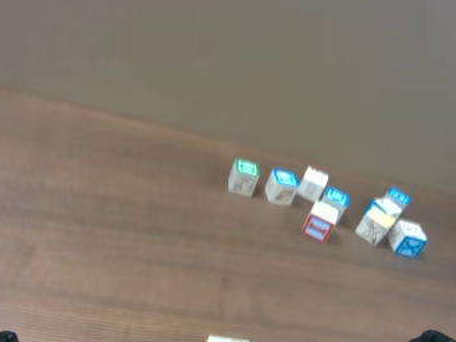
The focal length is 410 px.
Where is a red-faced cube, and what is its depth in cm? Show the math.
Position in the image: (322, 219)
Edges: (312, 238), (329, 204)
Size in the image = sqrt((329 - 312)**2 + (238 - 204)**2) = 38 px
Actual size ~ 4.3 cm
Depth = focal length * actual size / size in the image = 410 * 4.3 / 38 = 46.4 cm
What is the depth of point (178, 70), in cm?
53.4
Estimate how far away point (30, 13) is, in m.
0.479
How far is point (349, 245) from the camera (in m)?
0.476
